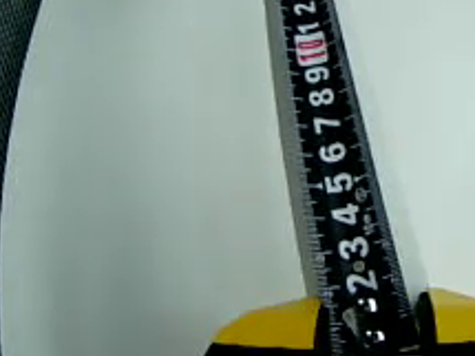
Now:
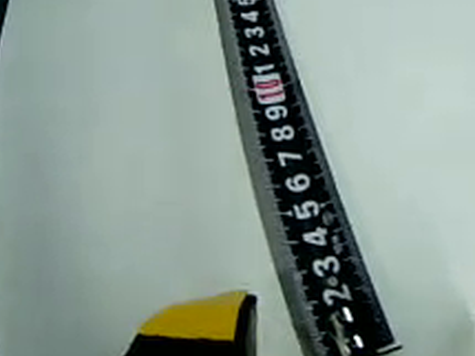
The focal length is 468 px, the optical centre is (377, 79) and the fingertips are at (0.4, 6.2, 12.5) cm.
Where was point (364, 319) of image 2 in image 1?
[389, 311]
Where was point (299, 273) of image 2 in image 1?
[322, 253]
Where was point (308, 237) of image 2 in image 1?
[336, 214]
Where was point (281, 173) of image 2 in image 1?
[314, 141]
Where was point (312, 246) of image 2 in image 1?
[340, 224]
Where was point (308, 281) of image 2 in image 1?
[331, 264]
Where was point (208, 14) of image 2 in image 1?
out of view
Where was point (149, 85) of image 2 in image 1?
[186, 42]
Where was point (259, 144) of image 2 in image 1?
[294, 109]
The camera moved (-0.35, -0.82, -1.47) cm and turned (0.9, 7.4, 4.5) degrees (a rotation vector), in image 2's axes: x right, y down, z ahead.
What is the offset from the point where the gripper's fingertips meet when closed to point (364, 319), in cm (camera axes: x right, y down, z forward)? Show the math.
Same point in image 1: (389, 311)
Lens distortion: too large to triangulate
Depth by eye ≈ 12.6 cm
Right of the camera ≈ -0.4 cm
Down from the camera ≈ 7.1 cm
From the fingertips = (right, down, depth) - fingertips = (-0.4, 7.1, 12.6) - (0.4, 6.2, 12.5) = (-0.8, 0.9, 0.1) cm
Between the fingers? yes
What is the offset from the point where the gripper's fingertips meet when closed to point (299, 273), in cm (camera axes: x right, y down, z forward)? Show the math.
Same point in image 1: (322, 253)
Lens distortion: too large to triangulate
Depth by eye ≈ 13.4 cm
Right of the camera ≈ -2.4 cm
Down from the camera ≈ 6.0 cm
From the fingertips = (right, down, depth) - fingertips = (-2.4, 6.0, 13.4) - (0.4, 6.2, 12.5) = (-2.8, -0.2, 0.9) cm
Between the fingers? maybe
